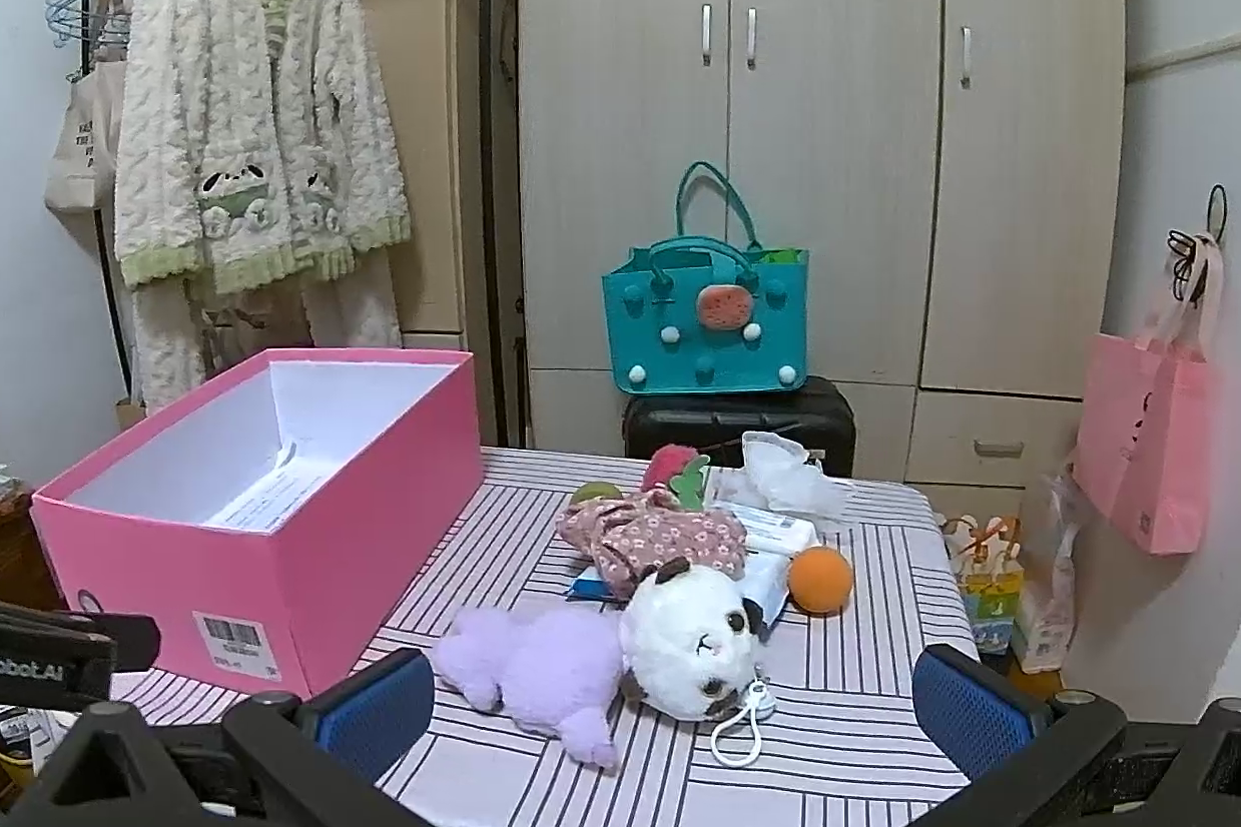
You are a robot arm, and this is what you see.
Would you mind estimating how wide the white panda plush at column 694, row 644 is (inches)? About 2.5 inches, judging by the image.
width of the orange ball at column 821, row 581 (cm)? Close to 4.0 centimetres.
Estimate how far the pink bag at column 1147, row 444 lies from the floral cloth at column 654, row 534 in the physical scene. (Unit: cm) 81.1 centimetres or so.
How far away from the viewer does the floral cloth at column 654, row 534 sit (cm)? Approximately 41.6 centimetres.
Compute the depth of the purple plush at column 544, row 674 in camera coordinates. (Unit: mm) About 349 millimetres from the camera.
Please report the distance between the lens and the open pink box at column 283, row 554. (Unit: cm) Approximately 31.7 centimetres.
